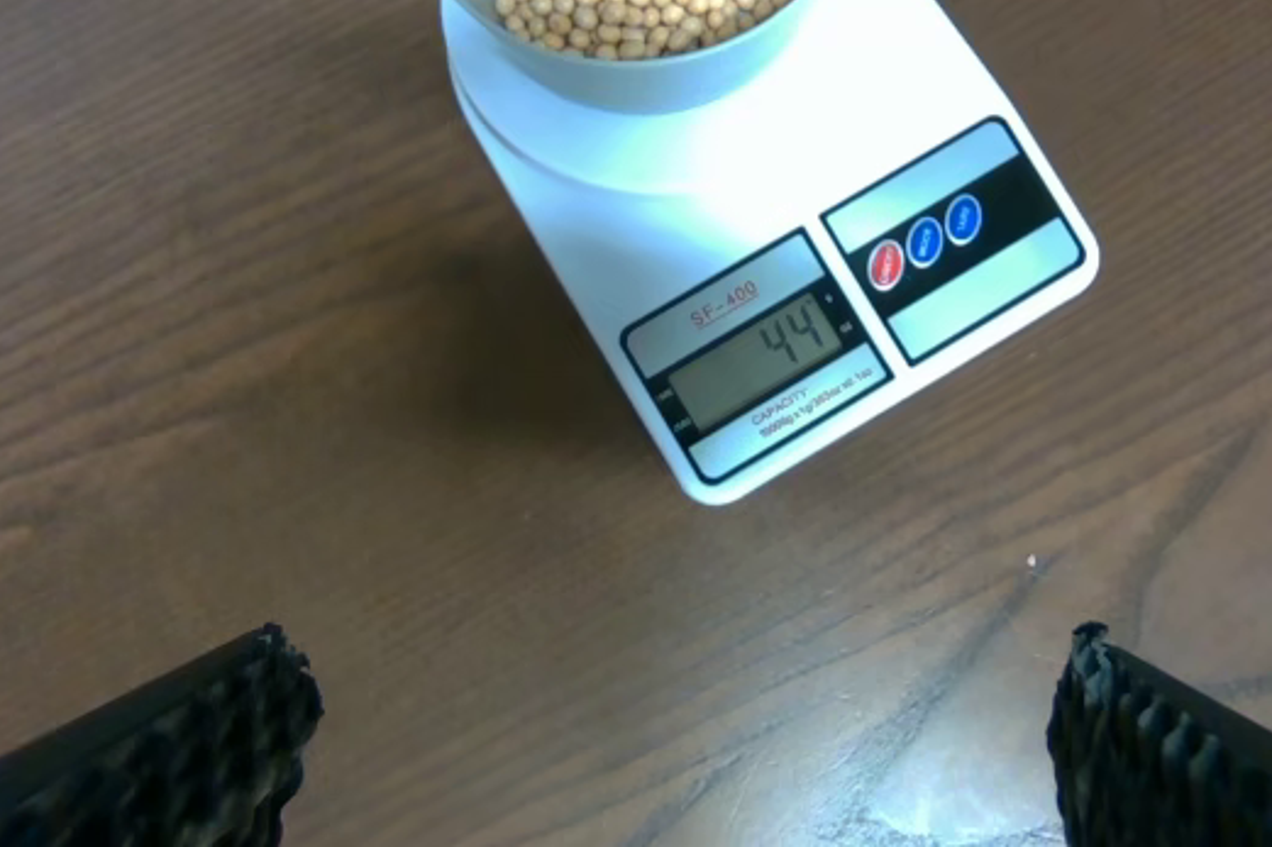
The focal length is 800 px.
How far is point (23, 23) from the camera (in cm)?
29.8
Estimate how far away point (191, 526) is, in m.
0.262
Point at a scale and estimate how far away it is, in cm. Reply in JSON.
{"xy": [809, 235], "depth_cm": 24.6}
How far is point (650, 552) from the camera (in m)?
0.253
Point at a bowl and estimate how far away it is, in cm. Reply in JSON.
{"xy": [677, 81], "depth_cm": 20.4}
